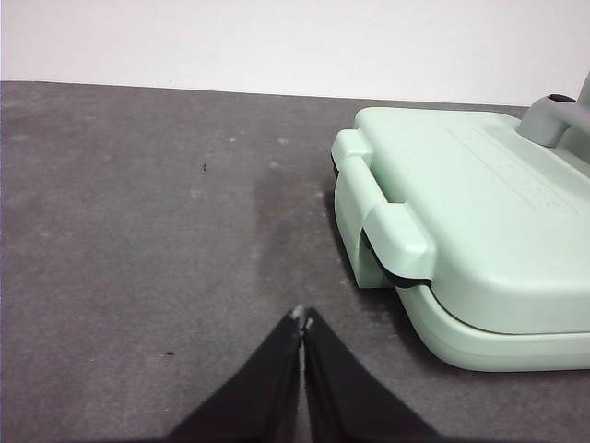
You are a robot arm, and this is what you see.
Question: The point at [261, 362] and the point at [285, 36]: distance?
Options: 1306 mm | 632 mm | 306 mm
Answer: 632 mm

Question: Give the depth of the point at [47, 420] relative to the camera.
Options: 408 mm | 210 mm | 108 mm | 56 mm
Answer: 210 mm

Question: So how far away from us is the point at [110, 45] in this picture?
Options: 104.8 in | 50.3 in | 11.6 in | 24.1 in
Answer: 24.1 in

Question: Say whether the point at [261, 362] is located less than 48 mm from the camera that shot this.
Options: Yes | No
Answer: No

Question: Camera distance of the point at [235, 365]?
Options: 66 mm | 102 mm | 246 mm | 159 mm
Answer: 246 mm

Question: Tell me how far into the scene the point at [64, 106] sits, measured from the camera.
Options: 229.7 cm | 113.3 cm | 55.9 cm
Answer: 55.9 cm

